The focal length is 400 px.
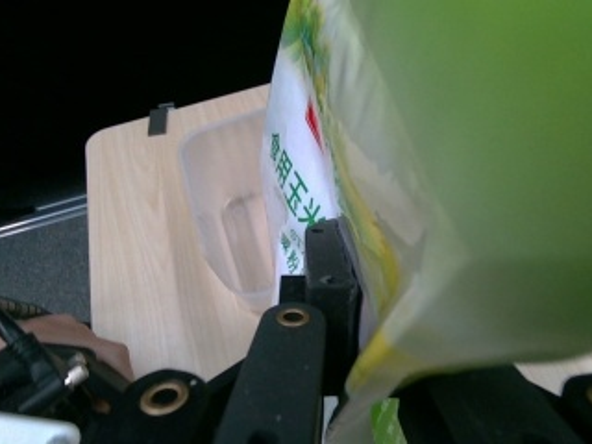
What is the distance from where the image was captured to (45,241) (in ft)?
3.88

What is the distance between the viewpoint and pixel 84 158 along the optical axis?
1.06 meters

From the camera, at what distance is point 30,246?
1.18m

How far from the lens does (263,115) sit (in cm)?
35.0

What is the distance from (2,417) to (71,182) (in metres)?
1.22

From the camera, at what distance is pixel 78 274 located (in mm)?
1110

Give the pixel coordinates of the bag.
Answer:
(483,174)

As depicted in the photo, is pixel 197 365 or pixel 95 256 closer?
pixel 197 365

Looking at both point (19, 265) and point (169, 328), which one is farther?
point (19, 265)

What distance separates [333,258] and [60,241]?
4.251ft

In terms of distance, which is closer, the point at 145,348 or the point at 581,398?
the point at 581,398

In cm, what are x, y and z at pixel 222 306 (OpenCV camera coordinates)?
(-6.3, 7.2, 34.5)

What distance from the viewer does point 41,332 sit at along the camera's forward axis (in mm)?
227

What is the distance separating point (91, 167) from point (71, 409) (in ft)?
1.11

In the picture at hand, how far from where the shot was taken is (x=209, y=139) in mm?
346

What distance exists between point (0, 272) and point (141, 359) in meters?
1.07

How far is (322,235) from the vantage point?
0.10 m

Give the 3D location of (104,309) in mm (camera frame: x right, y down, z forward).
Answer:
(-166, 77, 350)
